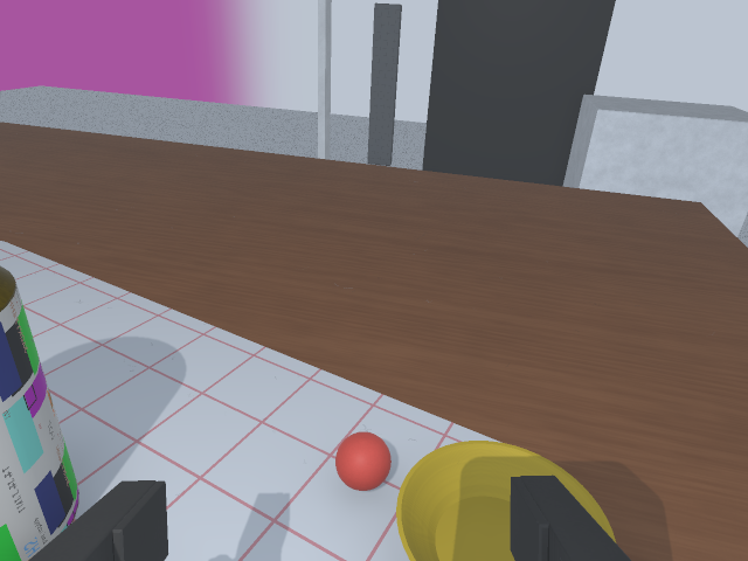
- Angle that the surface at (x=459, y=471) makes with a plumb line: 43°
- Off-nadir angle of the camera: 63°
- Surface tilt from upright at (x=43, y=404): 0°
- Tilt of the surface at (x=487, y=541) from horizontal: 0°
